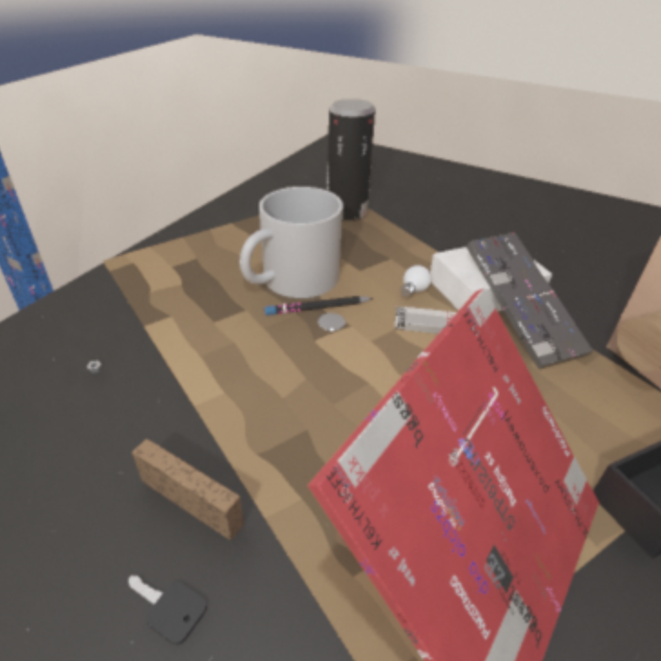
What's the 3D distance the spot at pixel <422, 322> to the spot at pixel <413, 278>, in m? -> 0.056
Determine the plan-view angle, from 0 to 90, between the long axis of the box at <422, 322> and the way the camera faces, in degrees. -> 83
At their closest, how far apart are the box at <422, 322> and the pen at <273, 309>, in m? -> 0.028
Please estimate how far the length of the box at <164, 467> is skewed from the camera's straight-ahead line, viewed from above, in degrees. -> 60
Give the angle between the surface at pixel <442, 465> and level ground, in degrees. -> 50
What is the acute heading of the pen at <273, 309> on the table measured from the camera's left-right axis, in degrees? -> 13
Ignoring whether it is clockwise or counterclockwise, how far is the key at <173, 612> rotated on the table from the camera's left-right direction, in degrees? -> 29
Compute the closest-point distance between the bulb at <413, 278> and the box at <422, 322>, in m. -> 0.017
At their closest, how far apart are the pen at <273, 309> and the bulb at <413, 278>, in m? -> 0.027
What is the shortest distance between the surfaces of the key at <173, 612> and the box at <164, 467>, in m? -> 0.038
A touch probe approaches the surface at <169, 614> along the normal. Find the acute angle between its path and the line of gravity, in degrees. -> 0
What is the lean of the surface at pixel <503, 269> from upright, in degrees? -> 69
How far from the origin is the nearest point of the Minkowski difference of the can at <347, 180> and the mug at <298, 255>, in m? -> 0.087
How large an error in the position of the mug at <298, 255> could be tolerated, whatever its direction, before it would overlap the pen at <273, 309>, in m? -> 0.015
